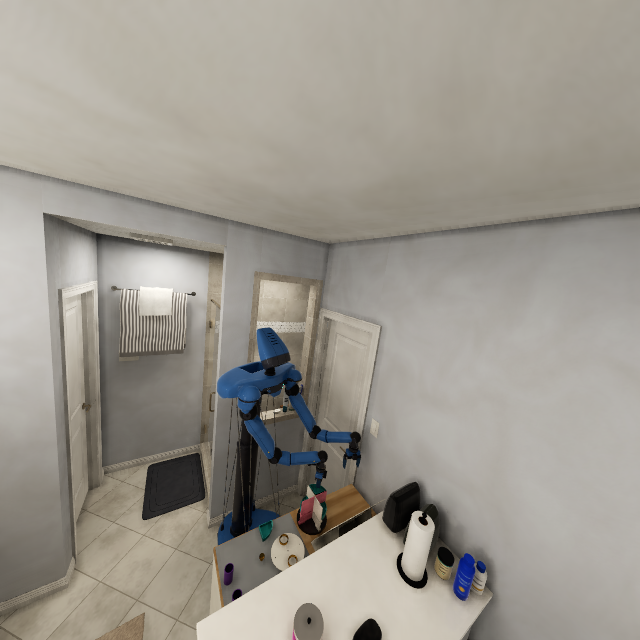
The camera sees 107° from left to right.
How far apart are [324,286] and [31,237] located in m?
1.91

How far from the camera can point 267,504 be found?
2.46 meters

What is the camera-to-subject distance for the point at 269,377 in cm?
159.3

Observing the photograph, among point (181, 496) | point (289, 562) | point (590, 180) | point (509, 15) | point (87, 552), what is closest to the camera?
point (509, 15)

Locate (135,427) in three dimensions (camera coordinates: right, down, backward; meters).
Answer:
(-2.080, 1.212, -2.633)

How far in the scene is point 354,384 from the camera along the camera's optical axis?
200.4cm

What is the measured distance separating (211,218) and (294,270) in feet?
2.45

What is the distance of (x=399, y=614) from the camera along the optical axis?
0.96 m

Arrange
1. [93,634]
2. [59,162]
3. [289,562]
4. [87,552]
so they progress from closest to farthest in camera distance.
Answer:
[59,162] → [289,562] → [93,634] → [87,552]

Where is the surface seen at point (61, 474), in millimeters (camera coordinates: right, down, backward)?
(-1725, 1031, -1559)

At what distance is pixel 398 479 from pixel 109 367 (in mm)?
2868

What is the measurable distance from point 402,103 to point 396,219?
2.596 feet

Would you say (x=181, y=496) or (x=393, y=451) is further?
(x=181, y=496)

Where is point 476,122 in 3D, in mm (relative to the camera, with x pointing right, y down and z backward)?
(326, -411, -486)

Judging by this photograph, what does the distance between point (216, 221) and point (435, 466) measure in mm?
2114

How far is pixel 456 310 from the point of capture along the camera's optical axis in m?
1.23

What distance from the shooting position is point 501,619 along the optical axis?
1.04 m

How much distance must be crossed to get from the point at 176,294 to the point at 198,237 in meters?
1.12

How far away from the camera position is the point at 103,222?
139.0cm

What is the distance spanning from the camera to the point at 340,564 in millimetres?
1100

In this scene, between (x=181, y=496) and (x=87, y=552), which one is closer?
(x=87, y=552)

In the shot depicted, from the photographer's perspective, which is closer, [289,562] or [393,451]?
[289,562]

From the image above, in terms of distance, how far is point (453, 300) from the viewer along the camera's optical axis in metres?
1.24
